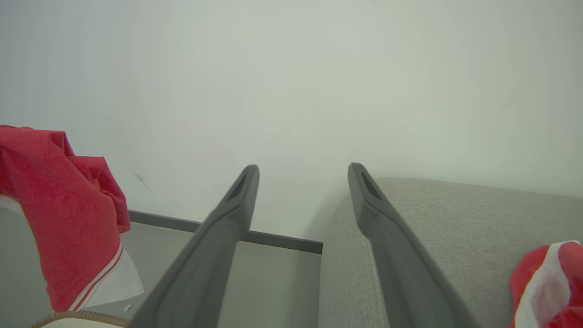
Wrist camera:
sensor-to-spot at (479,271) distance: 24 cm
shallower of the spot at (284,148) and the spot at (196,221): The spot at (284,148)
distance the spot at (196,221) to the spot at (291,168): 37 cm
the spot at (479,271) distance from the spot at (430,150): 26 cm
the spot at (537,253) depth value: 23 cm
the spot at (430,150) z distance from camera: 44 cm
est. distance the spot at (537,253) to the spot at (284,148): 41 cm
camera-to-spot at (517,81) distance: 35 cm
